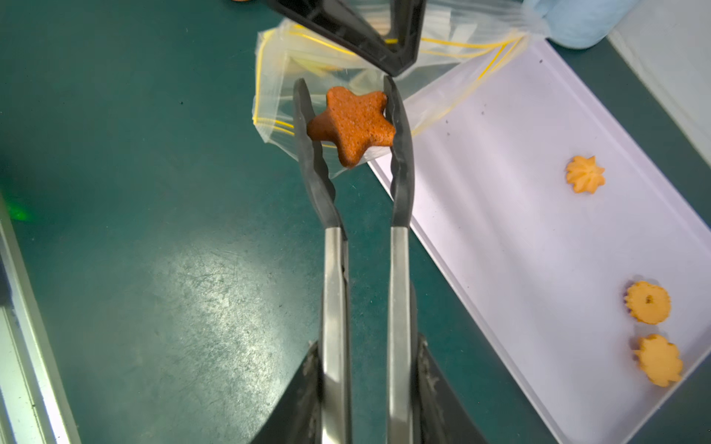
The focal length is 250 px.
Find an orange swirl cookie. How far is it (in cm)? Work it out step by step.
Location: (648, 301)
Opposite edges: (642, 321), (654, 285)
Apparent span = √((654 − 642)² + (321 − 285)²) = 38 px
Actual span ≈ 3.9 cm
Distance from the camera = focal length × actual span ÷ apparent span = 250 × 3.9 ÷ 38 = 25.7 cm
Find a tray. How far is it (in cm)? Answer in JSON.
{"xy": [539, 253], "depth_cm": 27.4}
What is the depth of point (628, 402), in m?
0.25
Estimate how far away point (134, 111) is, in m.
0.29
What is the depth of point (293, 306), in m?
0.26
